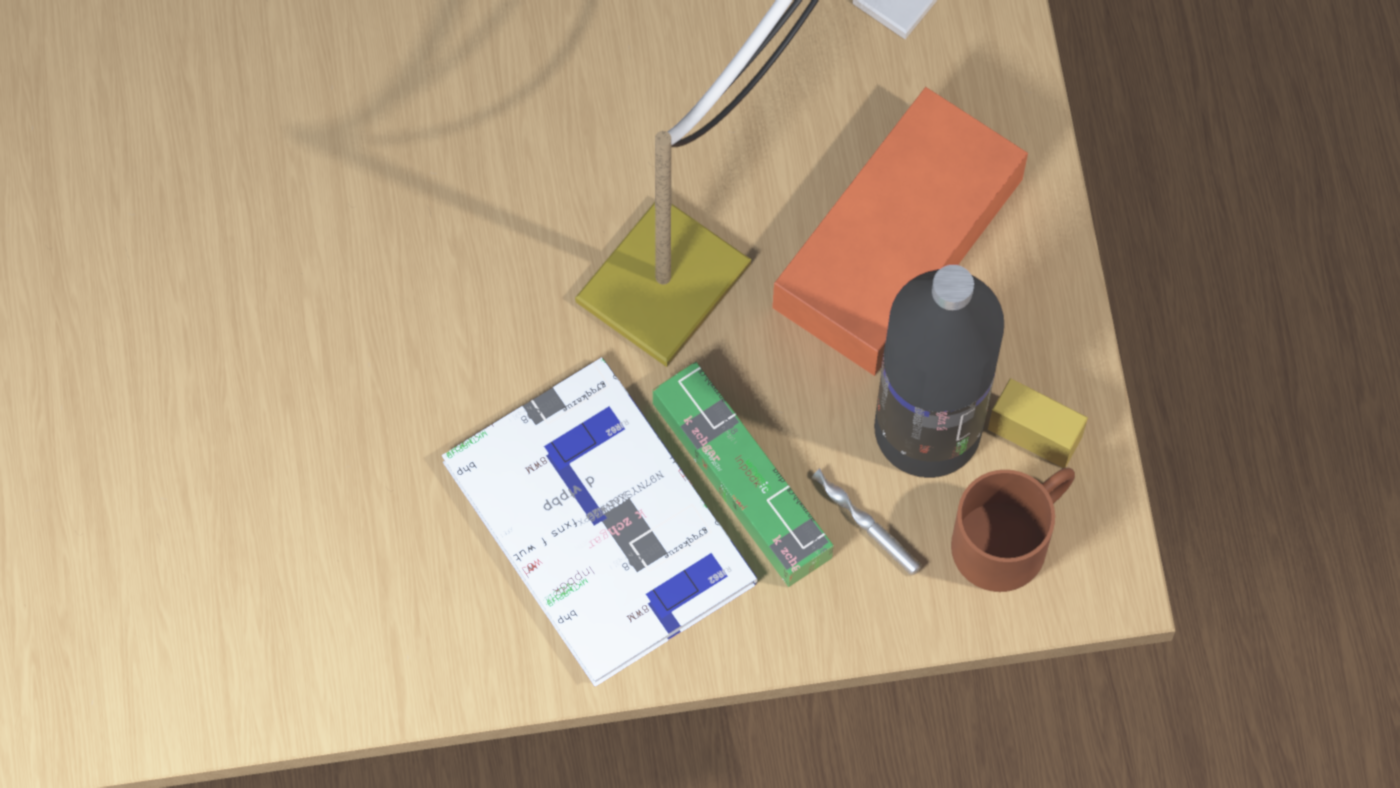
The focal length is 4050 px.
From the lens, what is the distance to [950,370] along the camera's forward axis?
3.06 m

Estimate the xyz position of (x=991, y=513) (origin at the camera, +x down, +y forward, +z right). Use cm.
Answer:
(9.6, 326.2, 23.5)

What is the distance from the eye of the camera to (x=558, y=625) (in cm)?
321.3

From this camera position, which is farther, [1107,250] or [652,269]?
[1107,250]

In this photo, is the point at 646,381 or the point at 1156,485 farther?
the point at 1156,485

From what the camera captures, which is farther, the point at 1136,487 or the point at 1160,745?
the point at 1160,745

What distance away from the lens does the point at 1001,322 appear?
3.07 meters

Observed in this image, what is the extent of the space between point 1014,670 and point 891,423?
0.86 meters

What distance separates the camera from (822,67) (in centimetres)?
340.4

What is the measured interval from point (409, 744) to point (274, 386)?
12.65 inches

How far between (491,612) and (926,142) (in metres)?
0.53

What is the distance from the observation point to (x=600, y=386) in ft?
10.77

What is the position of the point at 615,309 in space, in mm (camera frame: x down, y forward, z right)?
(-69, 3310, -69)

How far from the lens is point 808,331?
3.32 m

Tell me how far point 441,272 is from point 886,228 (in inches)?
14.52

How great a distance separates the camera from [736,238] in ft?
10.99

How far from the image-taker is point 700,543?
3.24 meters

